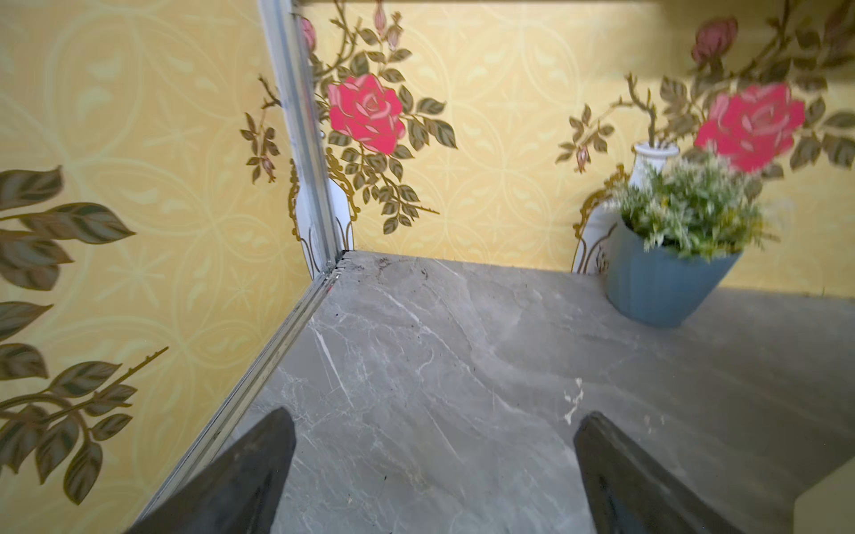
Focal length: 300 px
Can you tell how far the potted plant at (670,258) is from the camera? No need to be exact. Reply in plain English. Maybe 14 inches.
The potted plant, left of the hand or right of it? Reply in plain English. That's right.
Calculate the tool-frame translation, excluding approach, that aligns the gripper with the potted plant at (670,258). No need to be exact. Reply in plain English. Move 11 inches right and 3 inches down.
